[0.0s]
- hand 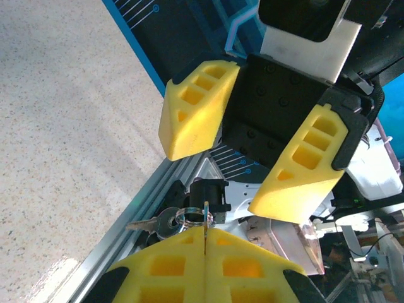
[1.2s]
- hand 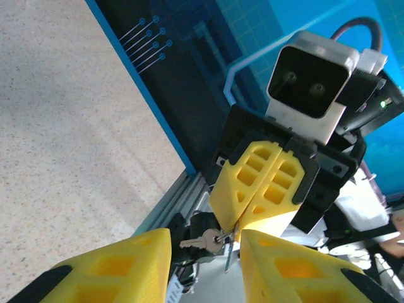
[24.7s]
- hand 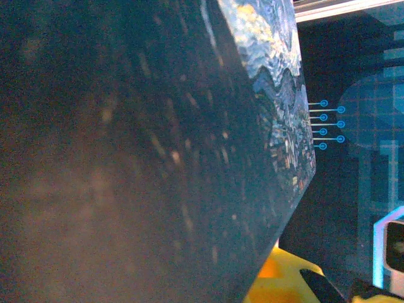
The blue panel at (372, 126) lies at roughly 23 in from the camera.
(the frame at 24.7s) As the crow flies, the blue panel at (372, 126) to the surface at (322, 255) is 13 in.
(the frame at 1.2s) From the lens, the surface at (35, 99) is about 16 in away.
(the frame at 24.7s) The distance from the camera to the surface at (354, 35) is 24 in.
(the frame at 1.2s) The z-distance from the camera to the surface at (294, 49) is 6 in.
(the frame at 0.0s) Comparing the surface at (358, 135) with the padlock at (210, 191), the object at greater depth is the padlock at (210, 191).
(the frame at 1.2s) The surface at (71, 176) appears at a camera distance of 16 in.
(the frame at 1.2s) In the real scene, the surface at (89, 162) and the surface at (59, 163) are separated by 2 in, point to point.
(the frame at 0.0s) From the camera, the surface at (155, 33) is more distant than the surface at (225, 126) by 19 in.
